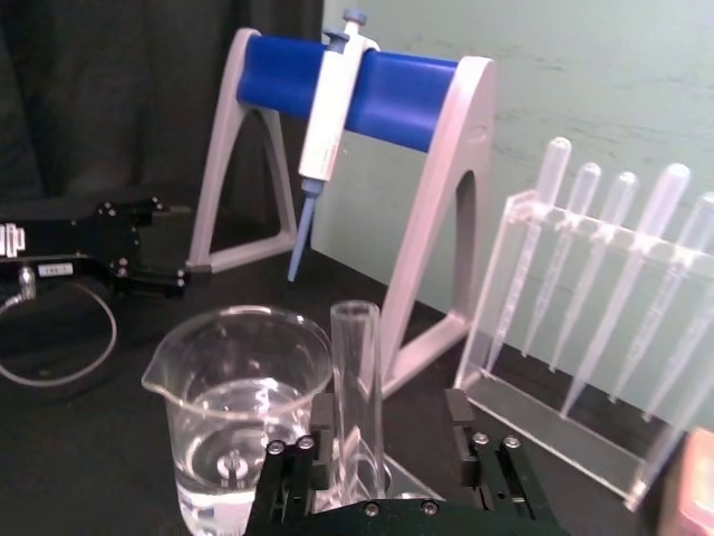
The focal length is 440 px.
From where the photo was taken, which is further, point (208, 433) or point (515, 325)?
point (515, 325)

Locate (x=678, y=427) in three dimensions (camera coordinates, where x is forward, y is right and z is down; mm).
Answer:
(287, 213, 104)

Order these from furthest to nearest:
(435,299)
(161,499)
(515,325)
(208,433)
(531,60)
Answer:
(435,299) → (515,325) → (531,60) → (161,499) → (208,433)

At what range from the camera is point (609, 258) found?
2.233 feet

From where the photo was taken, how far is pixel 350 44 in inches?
13.99

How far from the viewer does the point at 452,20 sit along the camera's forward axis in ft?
2.327

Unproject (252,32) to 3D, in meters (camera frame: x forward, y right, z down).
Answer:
(0.466, -0.111, -0.252)

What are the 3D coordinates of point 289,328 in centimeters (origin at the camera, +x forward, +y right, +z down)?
(28.1, -4.3, 3.8)

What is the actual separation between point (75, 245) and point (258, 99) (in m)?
0.235

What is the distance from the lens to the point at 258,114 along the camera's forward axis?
0.521 metres

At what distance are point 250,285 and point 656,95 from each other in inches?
23.07

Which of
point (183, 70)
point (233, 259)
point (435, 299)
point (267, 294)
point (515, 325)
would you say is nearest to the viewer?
point (267, 294)

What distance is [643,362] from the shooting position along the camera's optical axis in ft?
2.292

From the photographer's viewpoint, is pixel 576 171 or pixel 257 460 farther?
pixel 576 171

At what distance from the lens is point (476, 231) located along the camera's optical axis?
16.17 inches

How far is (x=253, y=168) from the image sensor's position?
3.099 feet

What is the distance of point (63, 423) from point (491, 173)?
2.234 ft

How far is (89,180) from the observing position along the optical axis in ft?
2.424

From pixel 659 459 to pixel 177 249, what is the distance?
56.2 cm

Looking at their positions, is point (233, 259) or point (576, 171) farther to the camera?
point (576, 171)

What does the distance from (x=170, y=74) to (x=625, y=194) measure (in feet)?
2.419

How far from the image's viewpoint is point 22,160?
2.139 ft

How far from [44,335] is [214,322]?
0.253 m
